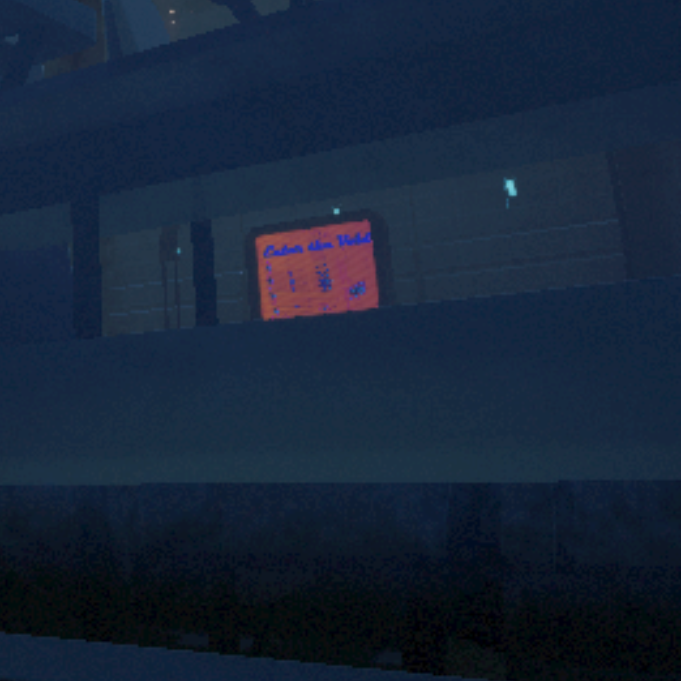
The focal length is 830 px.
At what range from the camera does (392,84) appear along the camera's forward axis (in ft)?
6.53

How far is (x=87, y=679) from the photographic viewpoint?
44.8 inches

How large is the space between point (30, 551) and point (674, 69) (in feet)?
11.3

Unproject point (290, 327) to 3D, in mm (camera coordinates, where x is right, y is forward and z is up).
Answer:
(-78, 1265, 26)

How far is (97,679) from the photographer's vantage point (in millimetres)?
1136

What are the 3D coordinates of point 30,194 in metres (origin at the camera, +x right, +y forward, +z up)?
(-0.97, 2.47, 0.45)

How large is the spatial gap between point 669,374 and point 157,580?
2.44 m

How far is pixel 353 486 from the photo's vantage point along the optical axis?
377cm

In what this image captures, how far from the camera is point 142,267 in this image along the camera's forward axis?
1176 inches

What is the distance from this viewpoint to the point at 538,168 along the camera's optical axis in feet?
81.6

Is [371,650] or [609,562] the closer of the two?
[609,562]

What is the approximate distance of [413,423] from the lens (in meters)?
1.20

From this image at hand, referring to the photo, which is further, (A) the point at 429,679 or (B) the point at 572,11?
(B) the point at 572,11

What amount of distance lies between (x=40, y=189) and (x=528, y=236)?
23.4 meters

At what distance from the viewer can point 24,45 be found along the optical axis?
2.13 meters

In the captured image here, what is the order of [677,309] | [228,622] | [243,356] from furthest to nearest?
[228,622] > [243,356] > [677,309]

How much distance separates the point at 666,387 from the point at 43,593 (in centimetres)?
366

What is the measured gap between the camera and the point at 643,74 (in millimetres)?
1863

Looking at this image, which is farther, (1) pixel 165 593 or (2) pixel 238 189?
(1) pixel 165 593

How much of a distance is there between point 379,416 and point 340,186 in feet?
4.99

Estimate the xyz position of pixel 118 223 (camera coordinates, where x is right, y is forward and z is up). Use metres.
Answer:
(-0.79, 2.87, 0.42)

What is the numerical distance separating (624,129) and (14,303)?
292 cm

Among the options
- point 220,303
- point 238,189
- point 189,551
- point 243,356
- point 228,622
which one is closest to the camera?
point 243,356
